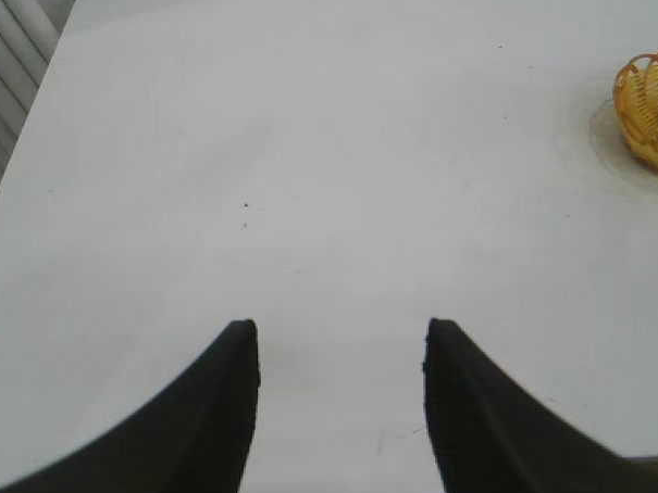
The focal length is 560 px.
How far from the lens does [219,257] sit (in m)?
0.405

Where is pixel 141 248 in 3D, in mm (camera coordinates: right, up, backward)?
(-136, -1, -414)

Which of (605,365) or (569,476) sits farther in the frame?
(605,365)

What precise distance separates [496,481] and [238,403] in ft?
0.157

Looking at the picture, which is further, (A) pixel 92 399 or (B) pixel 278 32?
(B) pixel 278 32

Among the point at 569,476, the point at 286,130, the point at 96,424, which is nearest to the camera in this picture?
the point at 569,476

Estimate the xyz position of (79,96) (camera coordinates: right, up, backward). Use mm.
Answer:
(-224, 136, -512)

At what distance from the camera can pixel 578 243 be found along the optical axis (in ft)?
1.297

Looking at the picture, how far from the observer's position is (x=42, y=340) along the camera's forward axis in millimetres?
377

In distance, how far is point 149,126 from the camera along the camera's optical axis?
48.5cm

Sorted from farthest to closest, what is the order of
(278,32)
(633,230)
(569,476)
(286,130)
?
(278,32)
(286,130)
(633,230)
(569,476)

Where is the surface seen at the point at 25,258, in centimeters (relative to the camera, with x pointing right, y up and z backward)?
(-21.9, -0.9, -41.4)

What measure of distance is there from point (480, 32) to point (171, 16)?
30.9 cm

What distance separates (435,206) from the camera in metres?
0.421

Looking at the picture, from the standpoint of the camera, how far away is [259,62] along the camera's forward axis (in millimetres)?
527

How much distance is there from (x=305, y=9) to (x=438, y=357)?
0.534 metres

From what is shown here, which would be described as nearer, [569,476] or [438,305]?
[569,476]

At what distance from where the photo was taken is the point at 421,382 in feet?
1.132

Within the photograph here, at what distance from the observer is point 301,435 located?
333mm

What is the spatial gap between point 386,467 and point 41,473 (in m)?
0.278

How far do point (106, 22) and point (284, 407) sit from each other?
17.62 inches

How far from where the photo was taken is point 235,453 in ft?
0.342
